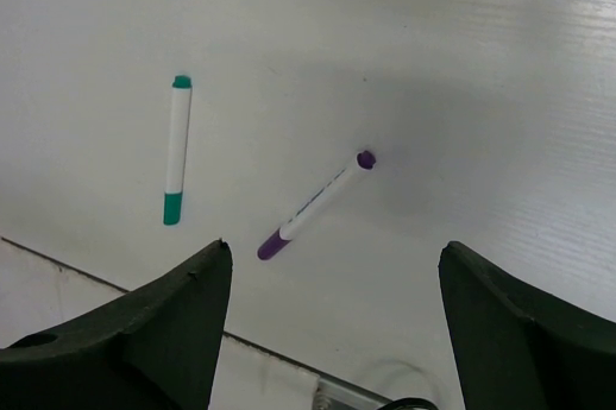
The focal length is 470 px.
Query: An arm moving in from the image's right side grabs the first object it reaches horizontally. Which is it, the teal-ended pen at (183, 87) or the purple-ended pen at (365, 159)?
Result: The purple-ended pen.
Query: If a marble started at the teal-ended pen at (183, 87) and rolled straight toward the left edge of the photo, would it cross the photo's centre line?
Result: No.
